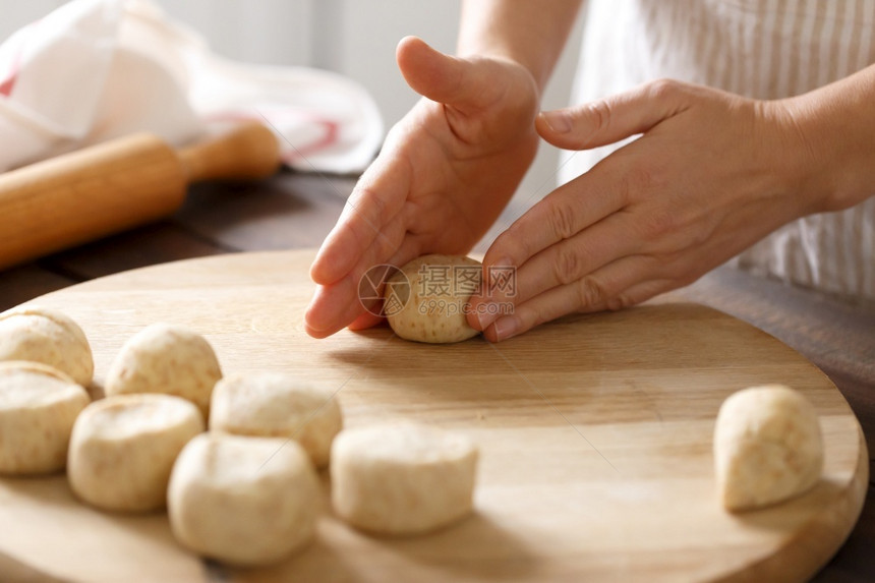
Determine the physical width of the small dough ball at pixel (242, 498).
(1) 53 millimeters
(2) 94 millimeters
1
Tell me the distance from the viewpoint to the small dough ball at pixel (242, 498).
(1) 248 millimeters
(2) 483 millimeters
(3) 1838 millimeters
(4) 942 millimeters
2
